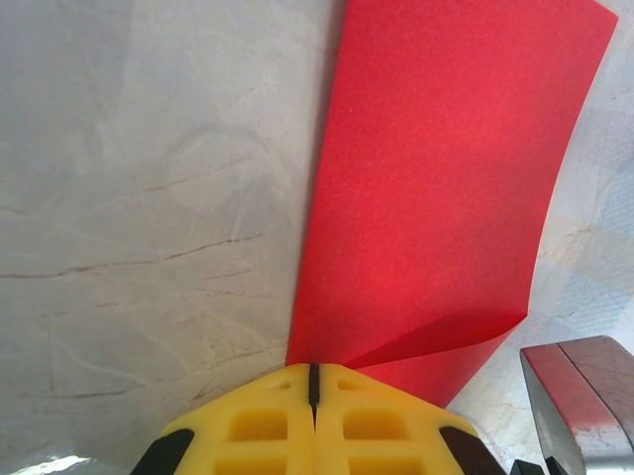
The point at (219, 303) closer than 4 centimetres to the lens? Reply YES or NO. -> NO
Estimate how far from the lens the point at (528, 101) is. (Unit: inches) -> 4.0
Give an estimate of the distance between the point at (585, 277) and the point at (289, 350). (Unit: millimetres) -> 174
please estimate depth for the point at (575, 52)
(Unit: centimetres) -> 10.7
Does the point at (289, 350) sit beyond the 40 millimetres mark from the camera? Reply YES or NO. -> YES
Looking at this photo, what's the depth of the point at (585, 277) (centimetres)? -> 19.0
